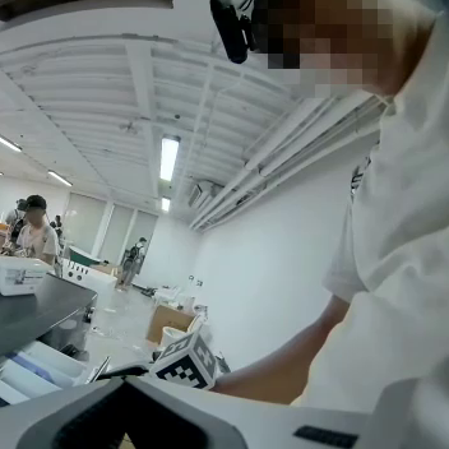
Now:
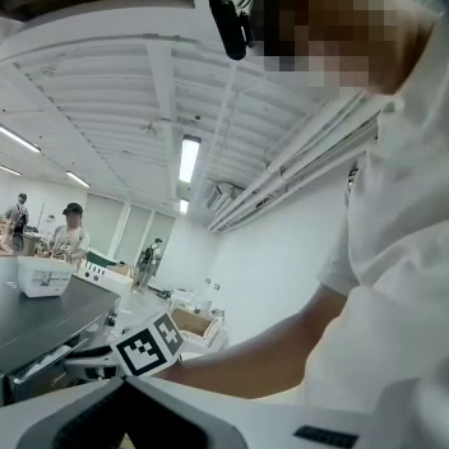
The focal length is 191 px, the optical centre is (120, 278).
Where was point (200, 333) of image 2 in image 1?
[184, 329]
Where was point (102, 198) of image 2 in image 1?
[84, 197]
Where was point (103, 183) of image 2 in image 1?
[85, 181]
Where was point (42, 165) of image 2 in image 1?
[24, 164]
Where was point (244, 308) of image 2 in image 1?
[225, 302]
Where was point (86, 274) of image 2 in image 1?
[69, 274]
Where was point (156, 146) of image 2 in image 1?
[136, 144]
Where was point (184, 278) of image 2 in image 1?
[167, 276]
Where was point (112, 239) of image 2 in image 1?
[96, 238]
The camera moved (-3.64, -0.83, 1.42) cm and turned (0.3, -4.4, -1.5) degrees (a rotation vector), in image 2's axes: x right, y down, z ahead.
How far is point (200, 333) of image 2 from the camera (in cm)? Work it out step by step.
Same point in image 1: (184, 329)
Lens distortion: too large to triangulate
Estimated depth ≈ 267.1 cm
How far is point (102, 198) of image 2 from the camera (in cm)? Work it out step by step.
Same point in image 1: (84, 197)
Lens distortion: too large to triangulate
Estimated depth ≈ 480.6 cm
